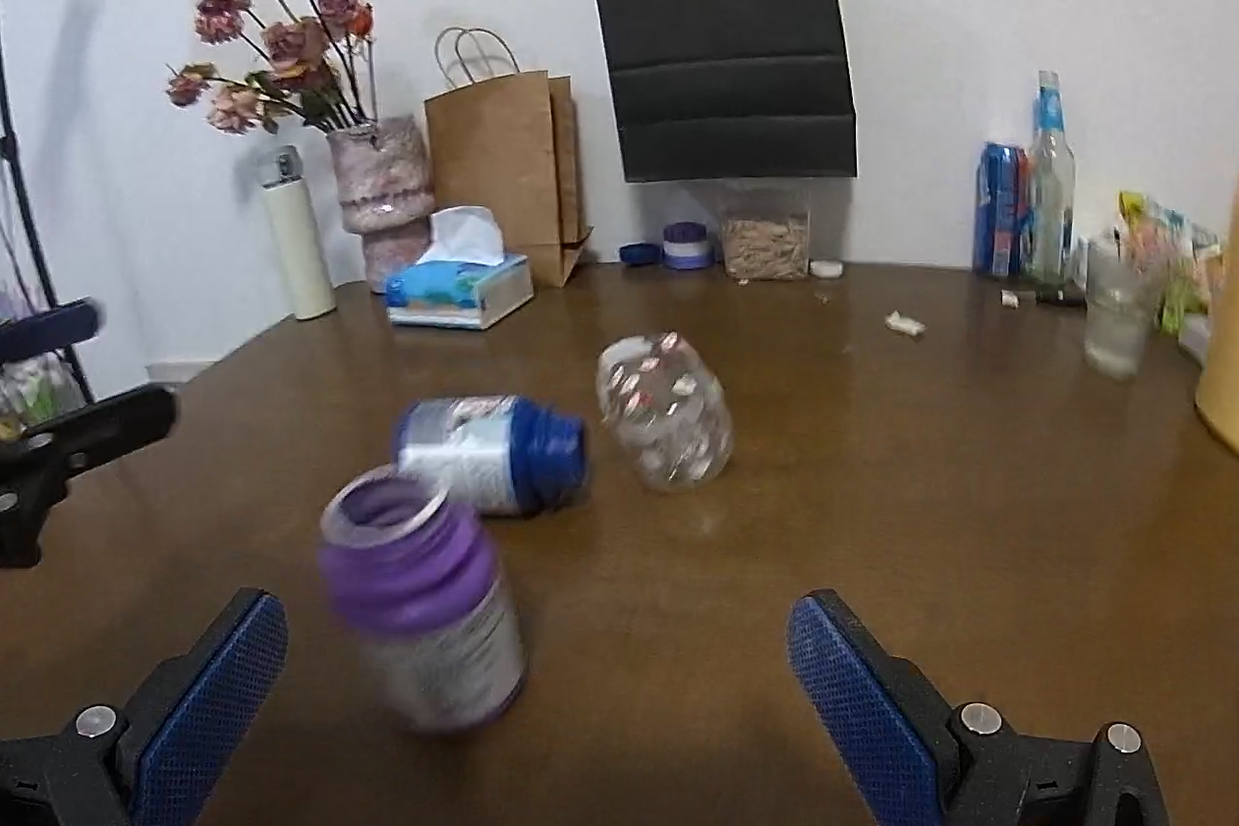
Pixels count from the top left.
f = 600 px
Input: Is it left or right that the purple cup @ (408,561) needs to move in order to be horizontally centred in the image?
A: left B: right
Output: B: right
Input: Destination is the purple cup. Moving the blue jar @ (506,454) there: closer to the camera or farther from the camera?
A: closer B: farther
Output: A: closer
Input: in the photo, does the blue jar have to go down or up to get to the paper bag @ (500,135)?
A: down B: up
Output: B: up
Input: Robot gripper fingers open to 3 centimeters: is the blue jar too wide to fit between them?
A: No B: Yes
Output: B: Yes
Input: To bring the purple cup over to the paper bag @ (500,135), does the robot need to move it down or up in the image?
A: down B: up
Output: B: up
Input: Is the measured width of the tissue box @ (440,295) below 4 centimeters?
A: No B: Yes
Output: A: No
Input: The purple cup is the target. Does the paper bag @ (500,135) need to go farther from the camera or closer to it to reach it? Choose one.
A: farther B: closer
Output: B: closer
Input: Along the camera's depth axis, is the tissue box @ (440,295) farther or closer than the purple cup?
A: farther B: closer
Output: A: farther
